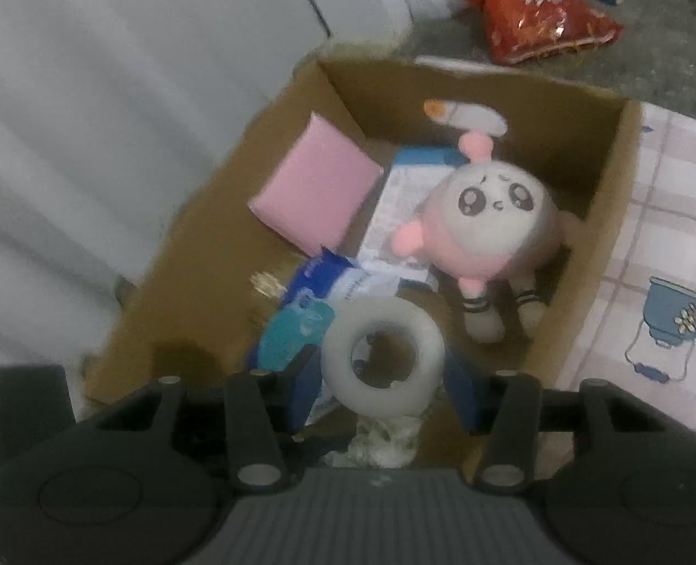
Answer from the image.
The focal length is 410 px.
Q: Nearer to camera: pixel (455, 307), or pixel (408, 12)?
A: Pixel (455, 307).
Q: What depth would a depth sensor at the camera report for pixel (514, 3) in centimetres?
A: 83.8cm.
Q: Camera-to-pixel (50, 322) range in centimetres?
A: 97.9cm.
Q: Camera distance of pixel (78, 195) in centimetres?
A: 90.6cm.
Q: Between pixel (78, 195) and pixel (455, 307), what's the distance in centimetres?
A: 101.7cm.
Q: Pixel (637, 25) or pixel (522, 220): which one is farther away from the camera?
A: Pixel (637, 25).
